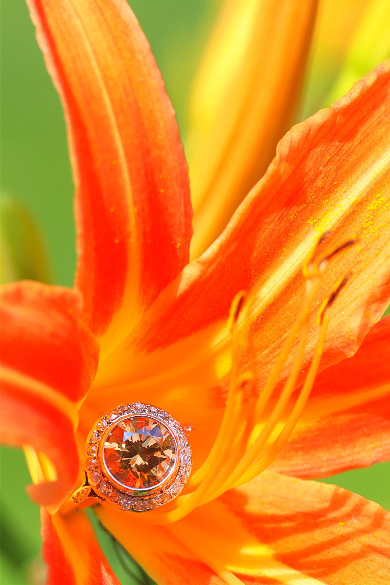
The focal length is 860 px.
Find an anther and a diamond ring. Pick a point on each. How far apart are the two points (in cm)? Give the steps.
Anther: at (332, 296), depth ~ 9.8 cm
Diamond ring: at (134, 460), depth ~ 10.3 cm
Offset in the image plane ~ 3.0 cm
Depth offset = 10.3 - 9.8 = 0.5 cm
Total distance = sqrt(offset in the image plane**2 + depth offset**2) = sqrt(3.0**2 + 0.5**2) = 3.0 cm
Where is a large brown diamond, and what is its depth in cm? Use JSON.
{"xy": [140, 452], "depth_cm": 10.3}
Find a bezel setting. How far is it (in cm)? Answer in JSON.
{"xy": [131, 494], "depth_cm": 10.3}
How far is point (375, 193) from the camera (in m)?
0.105
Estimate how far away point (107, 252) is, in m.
0.095
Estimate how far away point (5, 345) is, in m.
0.082
